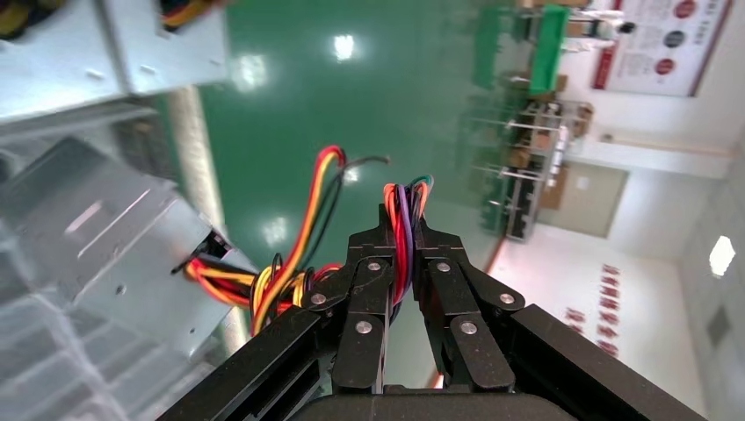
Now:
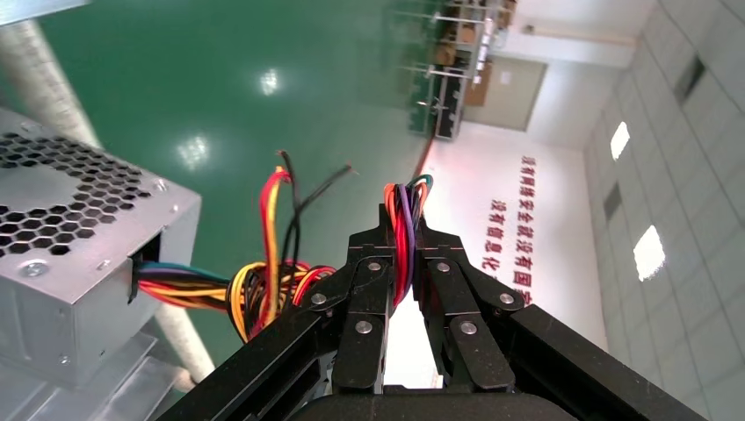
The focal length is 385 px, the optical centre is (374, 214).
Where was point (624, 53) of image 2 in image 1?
[718, 164]
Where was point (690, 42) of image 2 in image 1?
out of view
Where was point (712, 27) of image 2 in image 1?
out of view
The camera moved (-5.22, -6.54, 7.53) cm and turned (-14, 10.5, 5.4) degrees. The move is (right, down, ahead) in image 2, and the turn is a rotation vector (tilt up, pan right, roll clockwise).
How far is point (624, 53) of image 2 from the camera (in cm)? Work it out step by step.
Same point in image 1: (718, 164)
Lens distortion: small
Without the rotation = (718, 164) rotated by (14, -10.5, -5.4) degrees = (616, 49)
Disparity in x = 616 - 624 = -8 px, too small to triangulate
Depth ≈ 517.1 cm
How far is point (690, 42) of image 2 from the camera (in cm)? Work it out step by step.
Same point in image 1: out of view, so can't triangulate
Depth ≈ 401.1 cm
